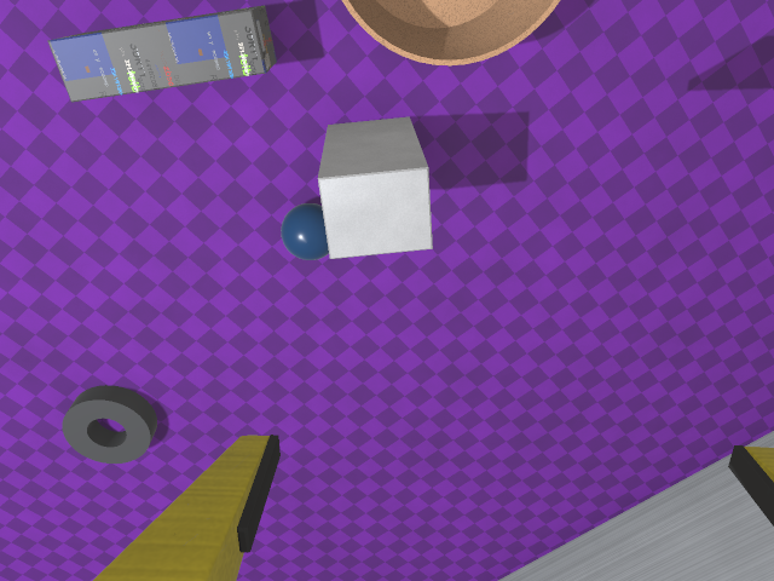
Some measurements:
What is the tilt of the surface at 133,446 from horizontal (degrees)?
About 0 degrees.
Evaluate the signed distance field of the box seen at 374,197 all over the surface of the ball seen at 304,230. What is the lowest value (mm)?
About 11 millimetres.
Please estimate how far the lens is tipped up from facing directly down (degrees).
About 29 degrees.
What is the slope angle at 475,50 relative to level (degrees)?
About 82 degrees.
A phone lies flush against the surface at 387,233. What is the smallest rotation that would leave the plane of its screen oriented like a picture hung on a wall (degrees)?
About 90 degrees.
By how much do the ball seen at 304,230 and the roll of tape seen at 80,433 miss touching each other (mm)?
About 199 millimetres.
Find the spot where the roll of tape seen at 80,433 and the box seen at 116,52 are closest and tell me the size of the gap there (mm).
About 243 millimetres.
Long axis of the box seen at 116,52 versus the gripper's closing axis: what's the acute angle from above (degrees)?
About 7 degrees.
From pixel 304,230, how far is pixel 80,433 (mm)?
About 275 millimetres.
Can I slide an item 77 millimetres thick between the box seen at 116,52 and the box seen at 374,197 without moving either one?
No.
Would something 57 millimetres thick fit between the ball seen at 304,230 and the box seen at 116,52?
Yes.
